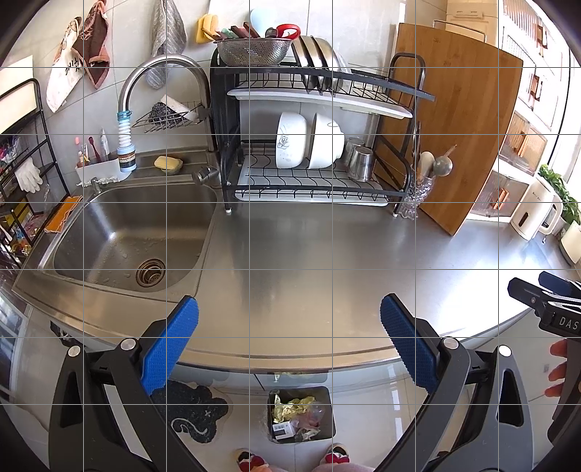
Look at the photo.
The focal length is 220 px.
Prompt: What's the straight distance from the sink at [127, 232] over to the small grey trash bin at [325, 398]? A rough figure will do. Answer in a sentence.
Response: From the sink at [127, 232] to the small grey trash bin at [325, 398] it is 91 cm.

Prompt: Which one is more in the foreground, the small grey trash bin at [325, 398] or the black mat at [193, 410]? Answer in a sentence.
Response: When the small grey trash bin at [325, 398] and the black mat at [193, 410] are compared by distance to the camera, the closer is the small grey trash bin.

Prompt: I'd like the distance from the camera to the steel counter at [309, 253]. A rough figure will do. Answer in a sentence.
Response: The camera is separated from the steel counter at [309, 253] by 42 cm.

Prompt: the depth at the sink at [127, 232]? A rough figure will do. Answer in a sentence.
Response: The distance between the lens and the sink at [127, 232] is 69 cm.

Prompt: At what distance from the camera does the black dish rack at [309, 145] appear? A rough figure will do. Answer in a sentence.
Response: Relative to the camera, the black dish rack at [309, 145] sits at a depth of 50 cm.

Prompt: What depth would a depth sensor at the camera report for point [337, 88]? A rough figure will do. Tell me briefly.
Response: The z-distance from the camera to point [337, 88] is 36 cm.

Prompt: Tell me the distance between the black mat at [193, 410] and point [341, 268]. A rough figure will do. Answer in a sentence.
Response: The distance separating the black mat at [193, 410] and point [341, 268] is roughly 100 cm.

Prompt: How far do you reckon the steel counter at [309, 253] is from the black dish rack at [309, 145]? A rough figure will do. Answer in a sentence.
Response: Taking depth into account, the steel counter at [309, 253] and the black dish rack at [309, 145] are 26 cm apart.

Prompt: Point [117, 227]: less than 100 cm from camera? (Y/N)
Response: Y.

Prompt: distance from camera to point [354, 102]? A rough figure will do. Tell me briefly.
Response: The range from the camera to point [354, 102] is 35 cm.

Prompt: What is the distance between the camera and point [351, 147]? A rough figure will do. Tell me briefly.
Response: The z-distance from the camera to point [351, 147] is 54 cm.

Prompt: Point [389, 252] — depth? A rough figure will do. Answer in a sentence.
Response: In this image, the depth of point [389, 252] is roughly 43 cm.

